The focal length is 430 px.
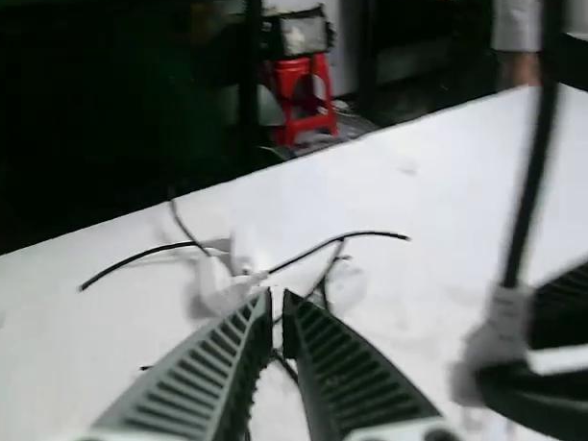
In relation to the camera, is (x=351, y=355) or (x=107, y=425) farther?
(x=351, y=355)

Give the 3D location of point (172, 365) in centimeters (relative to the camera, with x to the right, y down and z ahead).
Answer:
(-2.6, 3.1, 9.4)

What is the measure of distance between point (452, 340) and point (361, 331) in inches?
2.73

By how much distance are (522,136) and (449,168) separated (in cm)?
13.0

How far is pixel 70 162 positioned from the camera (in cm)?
52.1

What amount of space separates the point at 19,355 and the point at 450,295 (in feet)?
1.231

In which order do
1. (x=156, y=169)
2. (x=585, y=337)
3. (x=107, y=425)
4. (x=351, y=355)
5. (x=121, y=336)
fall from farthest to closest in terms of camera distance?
1. (x=156, y=169)
2. (x=121, y=336)
3. (x=585, y=337)
4. (x=351, y=355)
5. (x=107, y=425)

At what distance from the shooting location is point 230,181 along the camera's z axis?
0.580 m

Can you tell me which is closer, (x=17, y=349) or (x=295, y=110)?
(x=17, y=349)

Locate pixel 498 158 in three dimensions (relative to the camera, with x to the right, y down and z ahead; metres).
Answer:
(0.258, -0.079, 0.548)

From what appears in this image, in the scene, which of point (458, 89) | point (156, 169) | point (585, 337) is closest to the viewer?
point (585, 337)

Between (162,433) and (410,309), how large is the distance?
0.316m

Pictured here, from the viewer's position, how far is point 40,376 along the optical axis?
1.177 ft

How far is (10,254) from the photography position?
1.653 feet

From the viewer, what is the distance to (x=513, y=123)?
62.1cm

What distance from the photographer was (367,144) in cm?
62.1

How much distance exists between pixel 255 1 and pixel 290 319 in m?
0.526

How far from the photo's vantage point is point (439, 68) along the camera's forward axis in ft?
7.929

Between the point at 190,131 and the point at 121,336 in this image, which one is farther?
the point at 190,131

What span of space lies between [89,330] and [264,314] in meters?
0.335

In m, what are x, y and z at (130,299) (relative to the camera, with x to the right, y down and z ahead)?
(-0.157, 0.076, 0.420)

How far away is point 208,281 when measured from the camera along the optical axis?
0.380 meters

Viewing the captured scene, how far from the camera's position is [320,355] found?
0.103 metres
